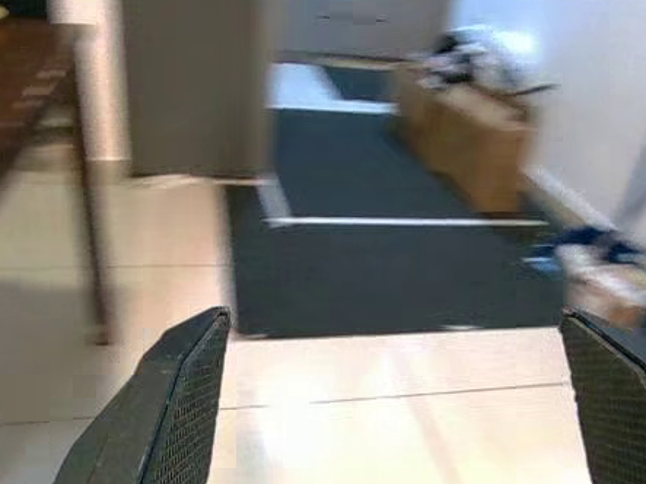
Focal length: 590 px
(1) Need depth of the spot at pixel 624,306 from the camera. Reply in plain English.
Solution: It's roughly 138 centimeters from the lens.
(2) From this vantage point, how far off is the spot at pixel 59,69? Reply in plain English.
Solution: 82 centimeters.
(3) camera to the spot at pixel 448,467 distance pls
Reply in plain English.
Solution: Depth: 105 centimeters.
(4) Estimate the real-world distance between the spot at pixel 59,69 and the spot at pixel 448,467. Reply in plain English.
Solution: Estimated: 90 centimeters.
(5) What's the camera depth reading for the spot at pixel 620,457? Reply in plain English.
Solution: It's roughly 8 centimeters from the lens.
